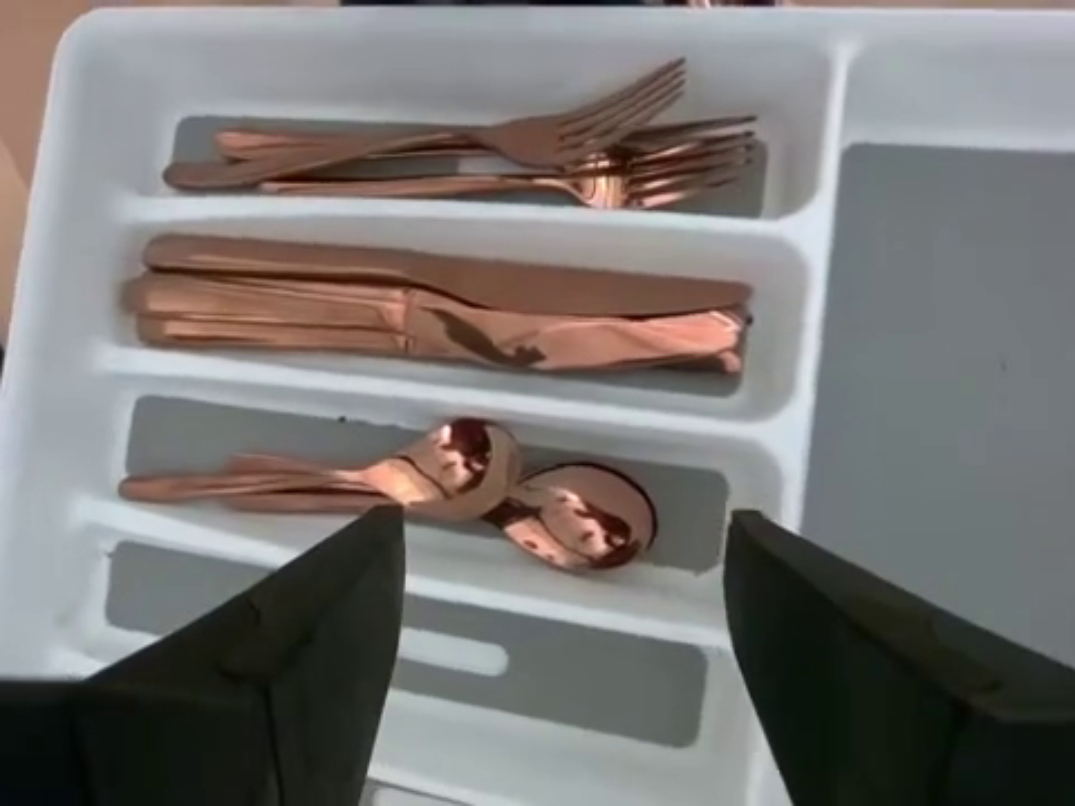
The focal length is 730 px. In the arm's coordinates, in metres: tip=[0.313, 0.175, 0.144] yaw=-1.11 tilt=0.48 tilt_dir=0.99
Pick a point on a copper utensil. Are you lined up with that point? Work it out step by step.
Copper utensil: pixel (545, 142)
Where the gripper would land: (626, 485)
Error right in the image: about -0.028 m
Error up in the image: about 0.119 m
Image right, in the arm's axes = (cos(yaw), sin(yaw)) = (cos(-1.11), sin(-1.11)) = (0.445, -0.896)
Image up, in the arm's axes = (-sin(yaw), cos(yaw)) = (0.896, 0.445)
Move = error right * image right + error up * image up = -0.028 * (0.445, -0.896) + 0.119 * (0.896, 0.445) = (0.094, 0.078) m
New position = tip + move = (0.313, 0.175) + (0.094, 0.078) = (0.407, 0.253) m
Length of the move = sqrt(0.094^2 + 0.078^2) = 0.122 m
Lined up (within 0.02 m)? 0.122 >= 0.02, so no
